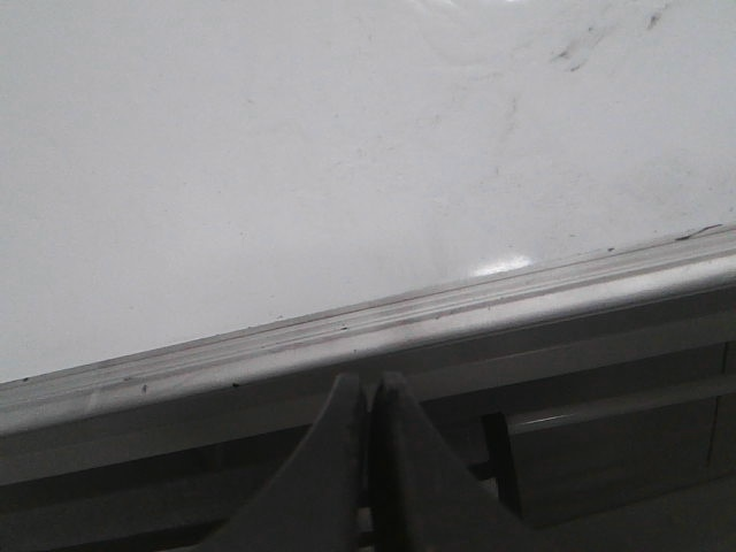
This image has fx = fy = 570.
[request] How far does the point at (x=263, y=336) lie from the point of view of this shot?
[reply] 20 centimeters
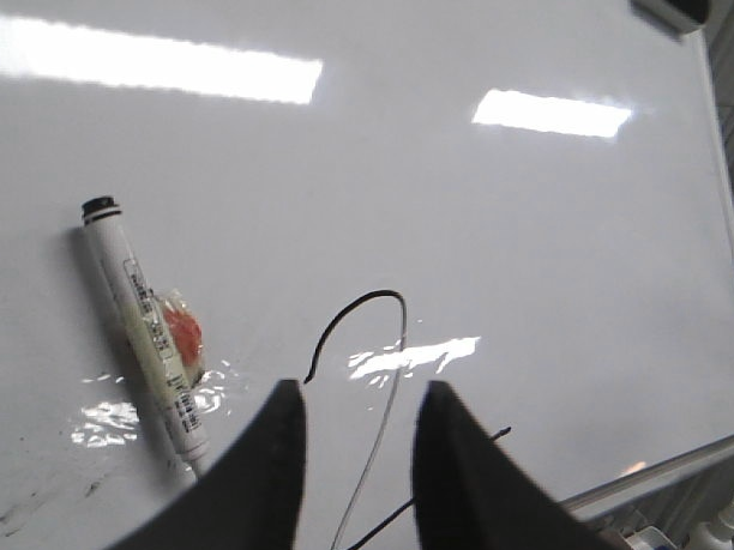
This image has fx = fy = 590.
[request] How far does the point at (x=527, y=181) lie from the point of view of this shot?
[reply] 44 centimeters
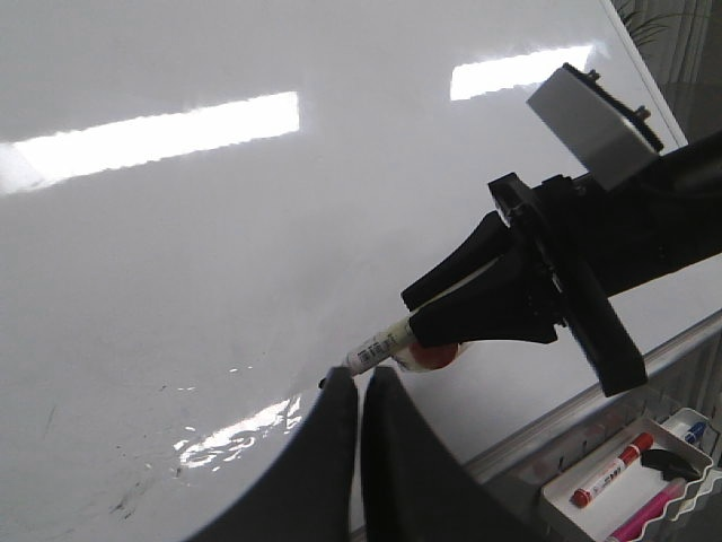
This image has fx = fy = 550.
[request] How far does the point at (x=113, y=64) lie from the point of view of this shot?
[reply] 36 centimeters
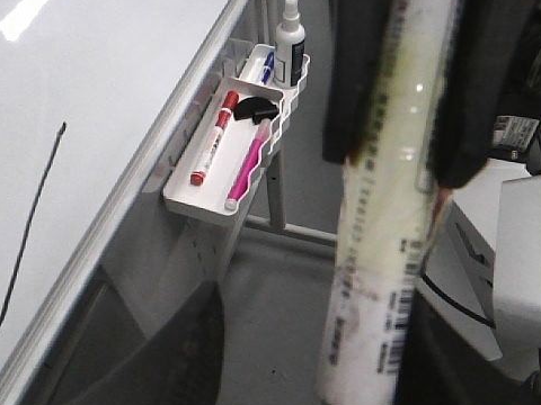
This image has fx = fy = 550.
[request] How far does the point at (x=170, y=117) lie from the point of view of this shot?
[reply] 47 centimeters
